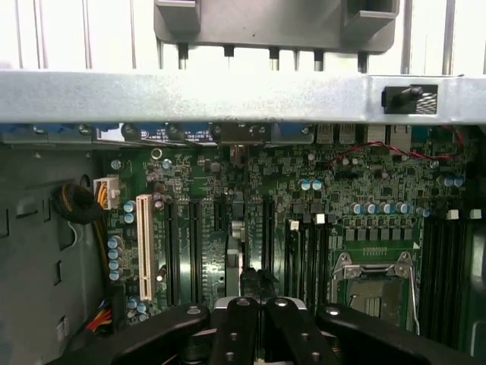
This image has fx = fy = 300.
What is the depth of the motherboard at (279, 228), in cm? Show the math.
True size ≈ 27.5 cm
Endpoints: (108, 228), (424, 228)
Size in pixels = 424 − 108 = 316 px
Depth = focal length × true size ÷ size in pixels = 300 × 27.5 ÷ 316 = 26.1 cm
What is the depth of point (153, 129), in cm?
13.1
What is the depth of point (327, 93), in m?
0.10
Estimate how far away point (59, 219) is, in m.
0.20
